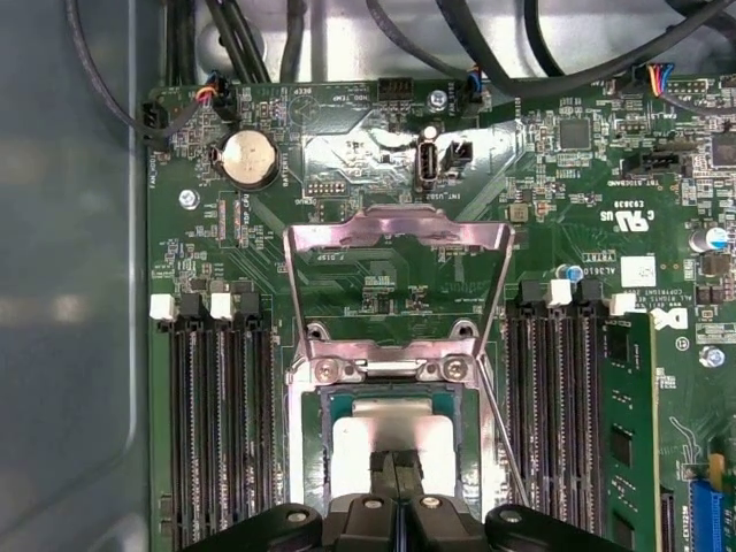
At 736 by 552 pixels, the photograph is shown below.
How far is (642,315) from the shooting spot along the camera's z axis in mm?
142

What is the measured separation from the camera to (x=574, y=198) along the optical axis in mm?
172

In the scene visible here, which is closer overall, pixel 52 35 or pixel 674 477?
pixel 52 35

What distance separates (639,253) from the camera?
17.2 centimetres

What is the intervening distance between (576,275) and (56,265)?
0.166m

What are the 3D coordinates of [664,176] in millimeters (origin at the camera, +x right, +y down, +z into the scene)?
(114, -40, 172)

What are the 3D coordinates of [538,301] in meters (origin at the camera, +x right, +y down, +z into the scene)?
(0.058, 0.007, 0.154)

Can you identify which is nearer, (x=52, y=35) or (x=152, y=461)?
(x=52, y=35)

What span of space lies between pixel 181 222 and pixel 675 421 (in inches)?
7.93

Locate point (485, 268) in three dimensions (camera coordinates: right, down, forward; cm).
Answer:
(4.5, -0.5, 17.2)

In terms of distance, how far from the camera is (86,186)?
14.1cm

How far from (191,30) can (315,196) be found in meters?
0.095

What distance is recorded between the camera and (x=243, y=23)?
18.4cm

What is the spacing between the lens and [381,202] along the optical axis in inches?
6.81

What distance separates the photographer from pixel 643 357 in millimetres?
141

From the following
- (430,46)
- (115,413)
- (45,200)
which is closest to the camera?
(45,200)

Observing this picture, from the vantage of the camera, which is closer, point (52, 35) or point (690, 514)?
point (52, 35)

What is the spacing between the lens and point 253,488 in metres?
0.168

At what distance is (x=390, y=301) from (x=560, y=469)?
8.8 centimetres

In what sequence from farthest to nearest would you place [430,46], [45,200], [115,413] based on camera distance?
[430,46]
[115,413]
[45,200]

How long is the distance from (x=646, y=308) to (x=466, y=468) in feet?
0.299

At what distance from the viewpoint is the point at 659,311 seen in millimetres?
171

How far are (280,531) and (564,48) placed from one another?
0.202m
